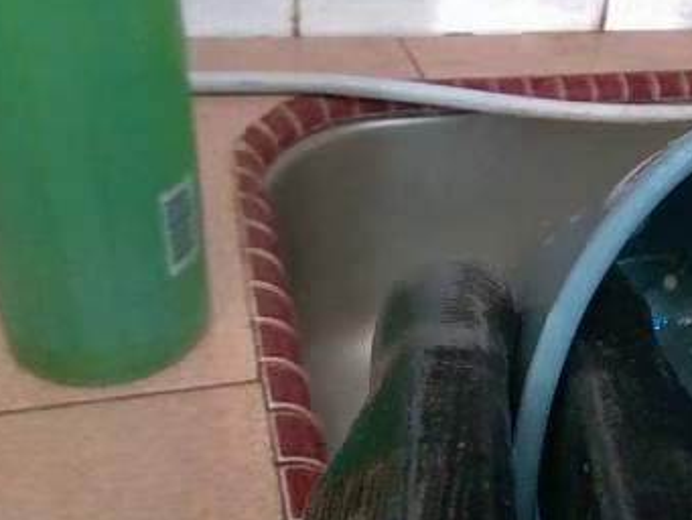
### Does pixel (39, 354) fall at a range of less than 0.3m from the camera? (Y/N)
Y

### Seen from the camera, which is farther off, pixel (134, 47) or pixel (550, 98)? Answer in a sentence.
Of pixel (134, 47) and pixel (550, 98), the camera is farther from pixel (550, 98).

### What depth would a depth sensor at the camera report for pixel (419, 133)? Answer in a sentence.
Looking through the camera, pixel (419, 133) is about 0.397m away.

### If I'm looking through this camera, how far away is pixel (648, 189)? Answer in a sentence.
Pixel (648, 189) lies at roughly 0.059m from the camera.

### How far back from the lens is pixel (599, 114)? Answer in a sentence.
The depth of pixel (599, 114) is 0.399m.

### Find the distance between pixel (524, 98) and pixel (134, 47). Answer in a sentence.
Pixel (134, 47) lies at a distance from pixel (524, 98) of about 0.252m.

### So how far away from us is pixel (524, 98) in this picture? Answer in a sentence.
The camera is separated from pixel (524, 98) by 0.397m.

### Can you estimate how far pixel (550, 98) is from pixel (648, 189)? Answer in a sentence.
From pixel (648, 189) to pixel (550, 98) it is 0.375m.

